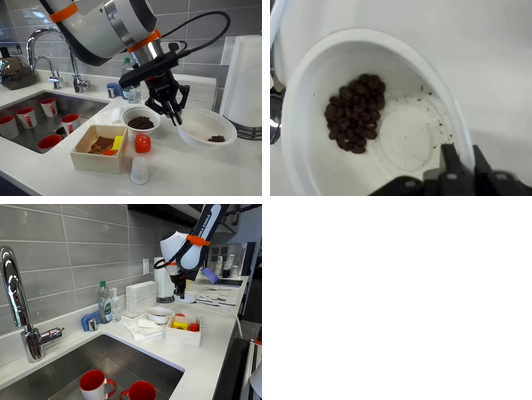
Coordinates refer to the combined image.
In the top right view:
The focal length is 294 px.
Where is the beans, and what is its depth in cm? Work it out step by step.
Position in the image: (357, 111)
Edges: (344, 150), (363, 73)
Size in pixels = √((363 - 344)² + (150 - 73)²) = 79 px
Physical size ≈ 6.0 cm
Distance = focal length · physical size / size in pixels = 294 · 6.0 / 79 = 22.3 cm
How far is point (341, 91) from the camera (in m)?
0.207
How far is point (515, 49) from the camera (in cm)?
24.1
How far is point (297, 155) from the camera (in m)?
0.211
